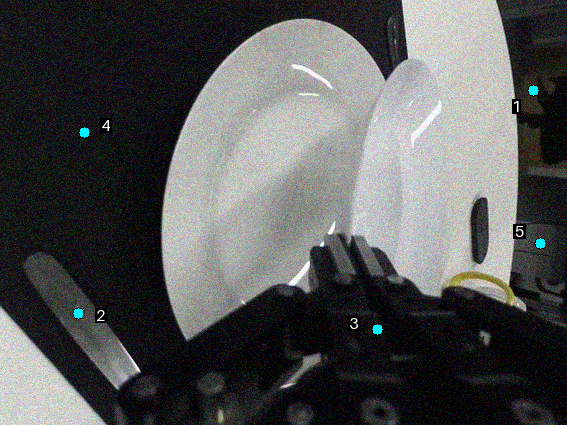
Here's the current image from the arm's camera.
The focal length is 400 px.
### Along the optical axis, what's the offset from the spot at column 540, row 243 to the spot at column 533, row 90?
54.9 cm.

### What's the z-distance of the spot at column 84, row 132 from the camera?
17.4 cm.

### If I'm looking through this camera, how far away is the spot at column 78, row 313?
18.3 cm.

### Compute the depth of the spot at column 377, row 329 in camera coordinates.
9.6 cm.

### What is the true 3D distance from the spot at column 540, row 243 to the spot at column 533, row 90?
120.2 cm.

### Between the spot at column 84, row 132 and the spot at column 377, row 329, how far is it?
14.8 cm.

